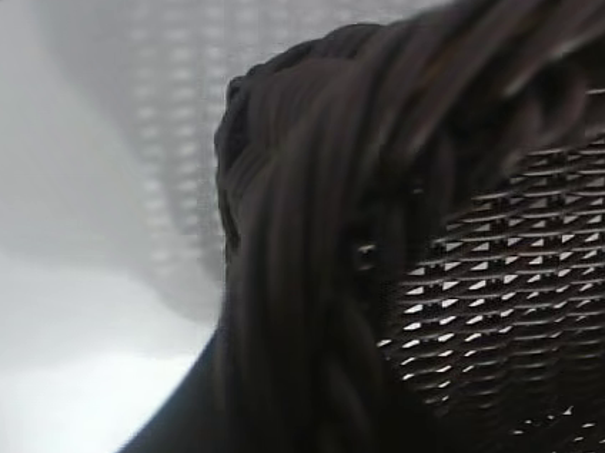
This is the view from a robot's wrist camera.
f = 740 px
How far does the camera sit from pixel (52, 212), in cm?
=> About 19 cm
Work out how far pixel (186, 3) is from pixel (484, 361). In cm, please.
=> About 12 cm
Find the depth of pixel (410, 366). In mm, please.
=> About 195 mm
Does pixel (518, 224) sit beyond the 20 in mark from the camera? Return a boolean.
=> False
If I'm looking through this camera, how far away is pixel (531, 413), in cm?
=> About 22 cm
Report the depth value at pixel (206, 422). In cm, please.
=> About 9 cm
